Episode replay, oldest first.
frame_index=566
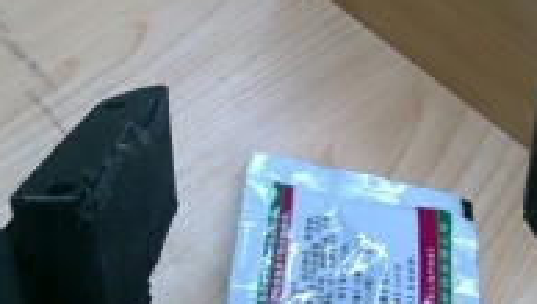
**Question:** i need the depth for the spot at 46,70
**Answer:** 24.1 cm

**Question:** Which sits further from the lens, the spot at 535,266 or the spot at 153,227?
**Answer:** the spot at 535,266

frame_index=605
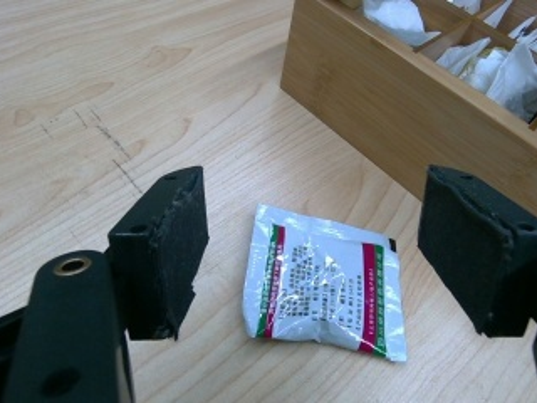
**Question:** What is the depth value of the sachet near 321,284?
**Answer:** 17.8 cm

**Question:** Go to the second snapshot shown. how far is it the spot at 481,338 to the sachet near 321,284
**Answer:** 9.0 cm

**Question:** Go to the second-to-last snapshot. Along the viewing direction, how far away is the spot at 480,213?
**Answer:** 21.4 cm

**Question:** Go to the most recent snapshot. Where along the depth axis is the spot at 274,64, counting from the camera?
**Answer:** 28.5 cm

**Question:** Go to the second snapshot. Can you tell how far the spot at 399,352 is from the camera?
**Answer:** 17.1 cm

